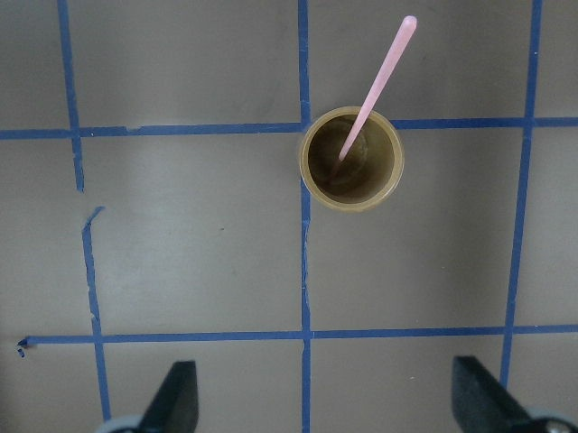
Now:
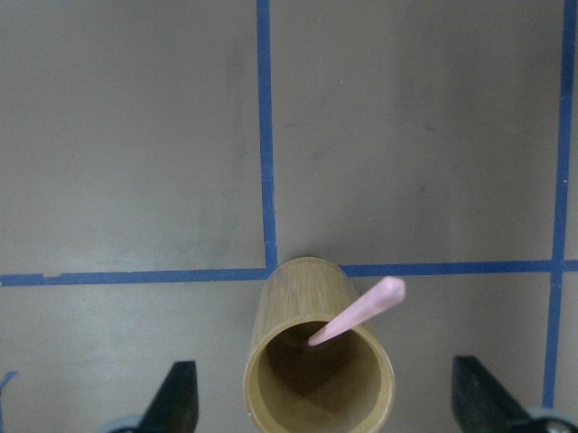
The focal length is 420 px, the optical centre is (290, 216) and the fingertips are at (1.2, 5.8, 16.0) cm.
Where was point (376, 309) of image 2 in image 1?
[396, 54]
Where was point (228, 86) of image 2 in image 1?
out of view
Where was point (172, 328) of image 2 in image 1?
[228, 171]
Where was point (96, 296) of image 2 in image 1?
[167, 144]
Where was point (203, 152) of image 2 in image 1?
[253, 27]
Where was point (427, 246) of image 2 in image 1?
[427, 105]
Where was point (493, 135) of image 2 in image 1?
[481, 15]
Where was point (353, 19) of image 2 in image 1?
out of view
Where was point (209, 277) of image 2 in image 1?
[257, 130]
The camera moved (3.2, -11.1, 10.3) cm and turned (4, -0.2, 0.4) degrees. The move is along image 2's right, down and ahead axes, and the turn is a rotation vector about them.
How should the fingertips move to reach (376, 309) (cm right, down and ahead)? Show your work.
Match in image 1: (396, 54)
Lens distortion: small
Corrected for the turn = (396, 54) rotated by (-4, 0.2, -0.4) degrees = (394, 86)
Parallax in y = 86 − 309 = -223 px
Pixels from centre = 86 − 216 = -130 px
Depth = (focal length × move down − pixels from centre × move ahead) ÷ parallax = (420 × (-11.1) − (-130) × 10.3) ÷ (-223) = (-4662 − (-1339)) ÷ (-223) = -3323 ÷ (-223) = 14.9 cm
Right of the camera = (x − centre x) × depth ÷ focal length = (376 − 290) × 14.9 ÷ 420 = 3.1 cm
Down from the camera = (y − centre y) × depth ÷ focal length = (309 − 216) × 14.9 ÷ 420 = 3.3 cm
Offset = (right, down, depth) − fingertips = (3.1, 3.3, 14.9) − (1.2, 5.8, 16.0) = (1.9, -2.5, -1.1) cm
Between the fingers? no
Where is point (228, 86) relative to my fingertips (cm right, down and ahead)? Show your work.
Match in image 1: out of view, so can't triangulate
Estimated depth ≈ 32.5 cm
Right of the camera = (x − centre x) × depth ÷ focal length = (228 − 290) × 32.5 ÷ 420 = -4.8 cm
Down from the camera = (y − centre y) × depth ÷ focal length = (86 − 216) × 32.5 ÷ 420 = -10.1 cm
Offset = (right, down, depth) − fingertips = (-4.8, -10.1, 32.5) − (1.2, 5.8, 16.0) = (-6.0, -15.9, 16.5) cm
Between the fingers? no
